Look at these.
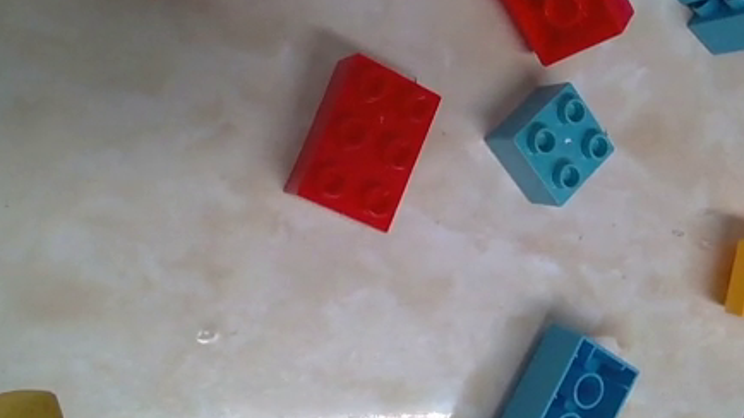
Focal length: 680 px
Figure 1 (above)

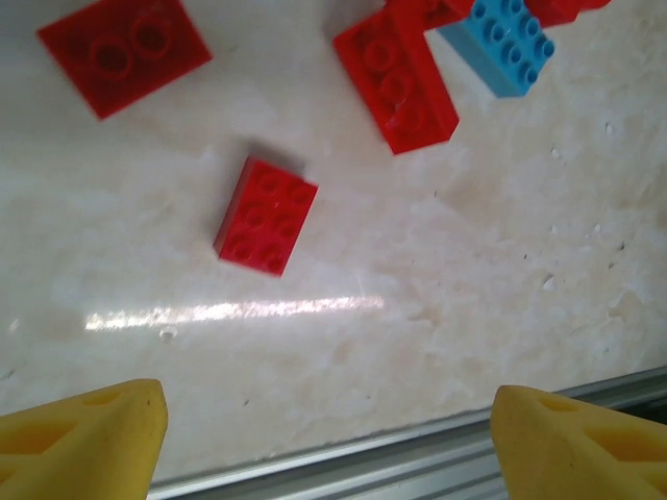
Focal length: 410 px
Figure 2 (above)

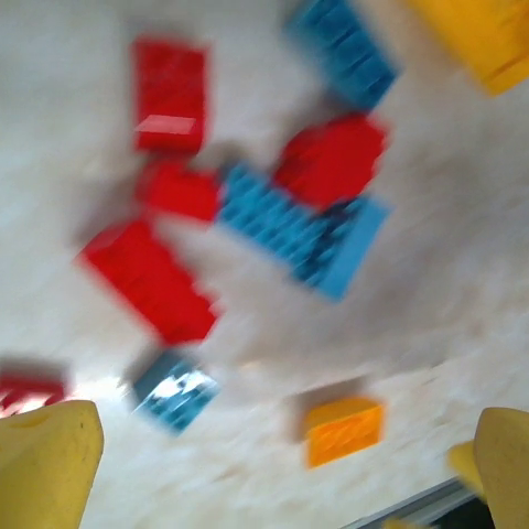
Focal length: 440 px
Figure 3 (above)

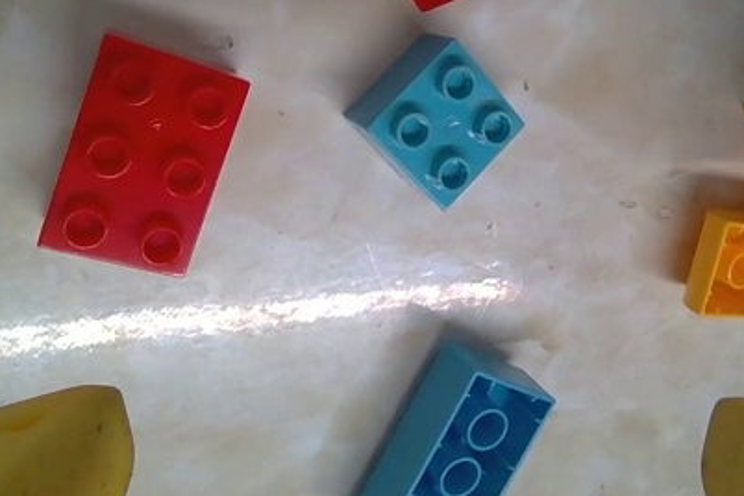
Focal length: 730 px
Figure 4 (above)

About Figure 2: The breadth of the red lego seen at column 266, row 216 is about 0.034 meters.
